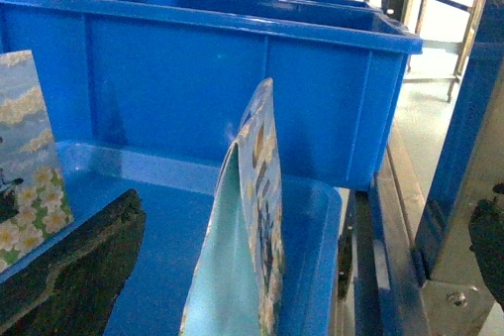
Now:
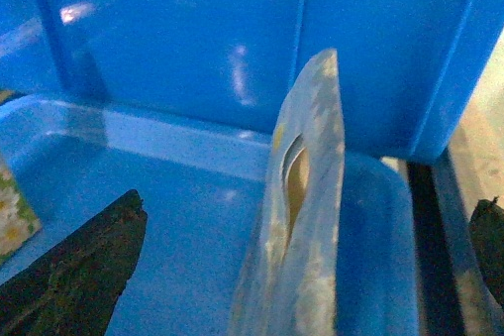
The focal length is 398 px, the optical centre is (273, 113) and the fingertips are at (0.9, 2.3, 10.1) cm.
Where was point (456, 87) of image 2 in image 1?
[370, 129]
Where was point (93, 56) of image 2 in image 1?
[119, 113]
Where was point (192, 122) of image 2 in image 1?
[186, 157]
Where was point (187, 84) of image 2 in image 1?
[185, 130]
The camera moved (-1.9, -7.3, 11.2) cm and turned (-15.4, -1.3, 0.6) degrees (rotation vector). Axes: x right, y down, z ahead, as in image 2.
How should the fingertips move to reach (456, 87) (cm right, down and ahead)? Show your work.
Same point in image 1: (370, 129)
Lens distortion: small
With the camera's turn undone = (370, 129) rotated by (15.4, 1.3, -0.6) degrees = (382, 19)
Shift in x = 382 - 456 = -74 px
Pixels from centre = 382 - 273 = 109 px
Depth = (focal length × move right - pixels from centre × move ahead) / shift = (398 × (-1.9) - 109 × 11.2) / (-74) = (-756.2 - 1220.8) / (-74) = -1977 / (-74) = 26.7 cm
Right of the camera = (x - centre x) × depth / focal length = (456 - 273) × 26.7 / 398 = 12.3 cm
Down from the camera = (y - centre y) × depth / focal length = (87 - 113) × 26.7 / 398 = -1.7 cm
Offset = (right, down, depth) - fingertips = (12.3, -1.7, 26.7) - (0.9, 2.3, 10.1) = (11.4, -4.0, 16.6) cm
Between the fingers? no
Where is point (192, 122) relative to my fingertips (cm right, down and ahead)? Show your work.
Same point in image 1: (186, 157)
Lens distortion: small
With the camera's turn undone = (186, 157) rotated by (15.4, 1.3, -0.6) degrees = (195, 50)
Shift in y = 50 - 122 = -72 px
Pixels from centre = 50 - 113 = -63 px
Depth = (focal length × move down - pixels from centre × move ahead) / shift = (398 × (-7.3) - (-63) × 11.2) / (-72) = (-2905.4 - (-705.6)) / (-72) = -2199.8 / (-72) = 30.6 cm
Right of the camera = (x - centre x) × depth / focal length = (192 - 273) × 30.6 / 398 = -6.2 cm
Down from the camera = (y - centre y) × depth / focal length = (122 - 113) × 30.6 / 398 = 0.7 cm
Offset = (right, down, depth) - fingertips = (-6.2, 0.7, 30.6) - (0.9, 2.3, 10.1) = (-7.1, -1.6, 20.5) cm
Between the fingers? no
